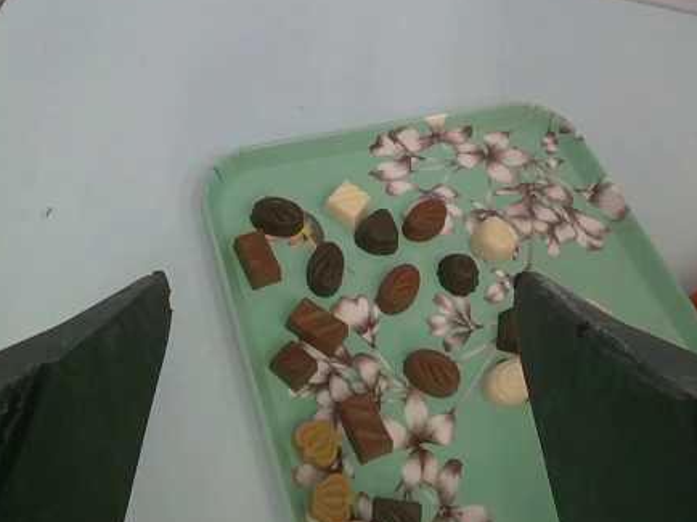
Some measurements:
(1) In a 1x2 grid whose cells are indexed by decreasing x, which cell contains the tray at <514, 161>, column 1 or column 0?
Solution: column 0
(2) Sliding the tray at <514, 161> straight sideways out of the frame, which way is the shorter trip, right or left?
Solution: right
